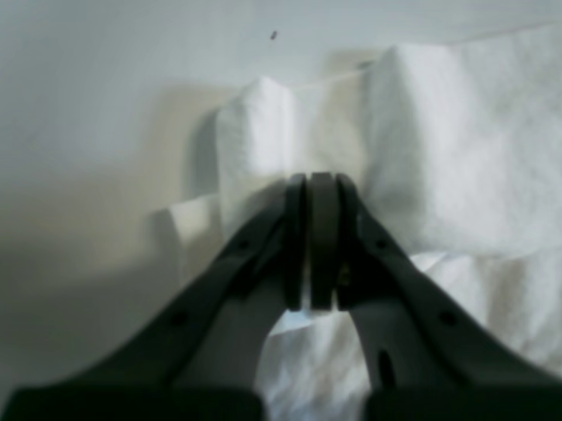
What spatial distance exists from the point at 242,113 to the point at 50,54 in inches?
3.43

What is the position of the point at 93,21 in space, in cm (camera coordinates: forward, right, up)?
(14.0, -7.6, 7.8)

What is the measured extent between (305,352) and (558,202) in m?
0.124

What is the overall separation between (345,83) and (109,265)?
128 mm

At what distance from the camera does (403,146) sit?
125 mm

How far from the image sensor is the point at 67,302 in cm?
14.8

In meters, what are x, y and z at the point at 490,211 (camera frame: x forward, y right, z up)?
(0.122, 0.087, -0.001)

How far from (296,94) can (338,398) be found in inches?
5.19

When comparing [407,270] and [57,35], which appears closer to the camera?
[407,270]

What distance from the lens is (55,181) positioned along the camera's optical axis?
0.147 metres

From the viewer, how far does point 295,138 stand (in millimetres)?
136

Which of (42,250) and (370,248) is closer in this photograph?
(370,248)

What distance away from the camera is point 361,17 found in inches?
5.39

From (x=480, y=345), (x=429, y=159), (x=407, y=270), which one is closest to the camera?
(x=480, y=345)

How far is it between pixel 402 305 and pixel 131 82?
139 millimetres

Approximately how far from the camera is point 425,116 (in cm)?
12.2

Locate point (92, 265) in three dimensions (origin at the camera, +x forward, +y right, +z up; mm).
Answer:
(147, -80, -24)

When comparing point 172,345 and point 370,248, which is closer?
point 172,345

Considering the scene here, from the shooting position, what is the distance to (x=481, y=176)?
12.3 centimetres

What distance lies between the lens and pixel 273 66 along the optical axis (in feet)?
0.461

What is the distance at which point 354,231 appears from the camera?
0.292 feet

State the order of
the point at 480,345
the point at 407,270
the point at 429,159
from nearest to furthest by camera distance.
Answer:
the point at 480,345 < the point at 407,270 < the point at 429,159

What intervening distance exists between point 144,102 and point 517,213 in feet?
0.538
